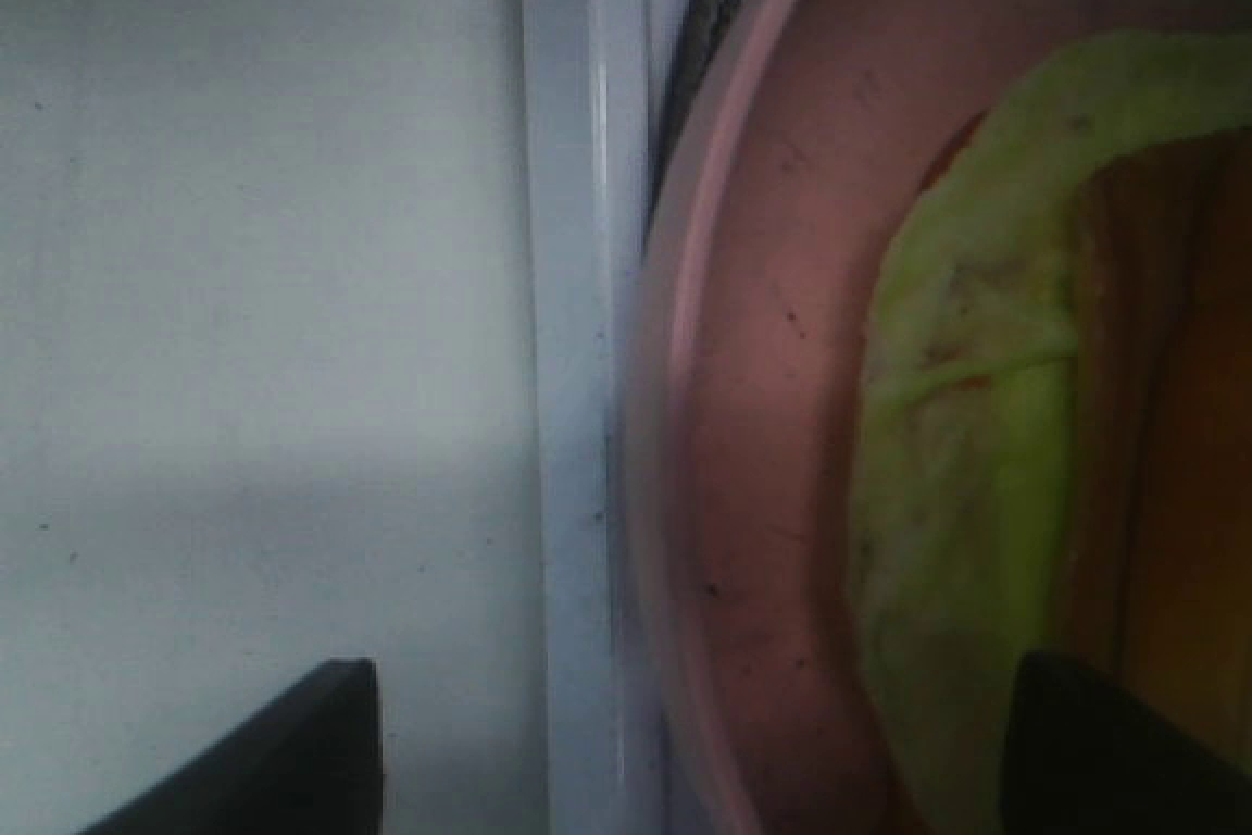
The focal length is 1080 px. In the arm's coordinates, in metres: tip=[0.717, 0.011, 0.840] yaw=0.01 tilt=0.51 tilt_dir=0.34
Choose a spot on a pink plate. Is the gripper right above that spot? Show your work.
Pink plate: pixel (842, 81)
Going straight down, the gripper lands at: (454, 533)
Error right in the image ≈ 0.042 m
Error up in the image ≈ 0.076 m
Image right, in the arm's axes = (cos(yaw), sin(yaw)) = (cos(0.01), sin(0.01)) = (1.000, 0.010)
Image up, in the arm's axes = (-sin(yaw), cos(yaw)) = (-0.010, 1.000)
Move = error right × image right + error up × image up = 0.042 × (1.000, 0.010) + 0.076 × (-0.010, 1.000) = (0.041, 0.076) m
New position = tip + move = (0.717, 0.011) + (0.041, 0.076) = (0.758, 0.087) m
Length of the move = √(0.041² + 0.076²) = 0.086 m
Lined up (within 0.02 m)? 0.086 ≥ 0.02, so no
